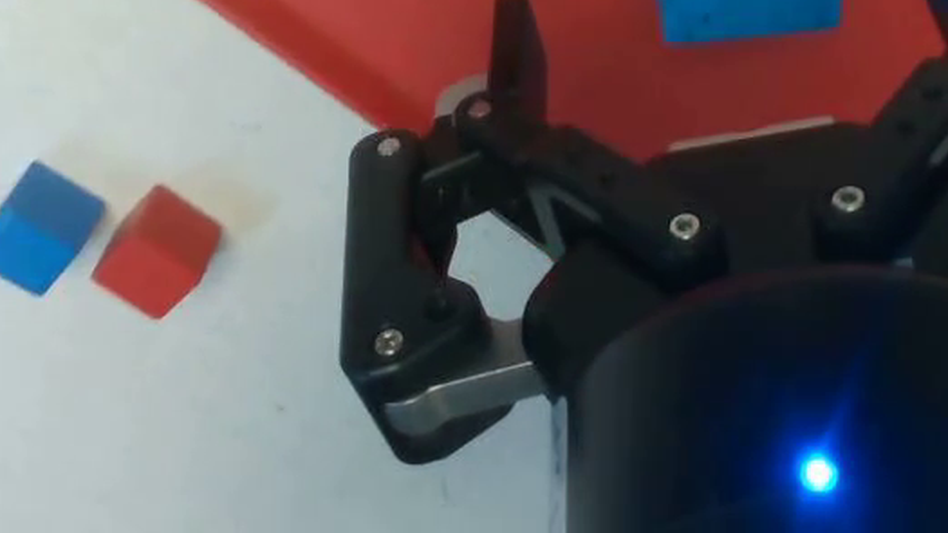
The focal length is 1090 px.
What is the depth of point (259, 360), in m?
0.45
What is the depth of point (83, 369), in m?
0.45
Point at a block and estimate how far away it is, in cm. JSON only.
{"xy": [154, 262], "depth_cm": 37.2}
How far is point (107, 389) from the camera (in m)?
0.46
